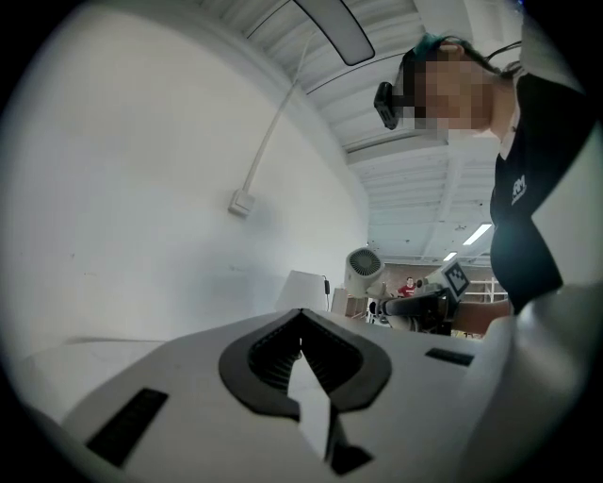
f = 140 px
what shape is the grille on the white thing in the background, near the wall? The grille is round.
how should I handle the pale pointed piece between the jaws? Move it slowly and keep the pointed end away from the person, in case it's sharp.
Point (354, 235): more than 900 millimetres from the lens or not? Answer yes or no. Yes.
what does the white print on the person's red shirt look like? The shirt is black, not red.
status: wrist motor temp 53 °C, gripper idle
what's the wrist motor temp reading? 53 °C
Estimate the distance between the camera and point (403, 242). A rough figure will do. Its depth is about 3738 millimetres.
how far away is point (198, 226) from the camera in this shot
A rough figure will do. It's 437 millimetres away.
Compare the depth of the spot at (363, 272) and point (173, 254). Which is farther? Point (173, 254) is deeper.
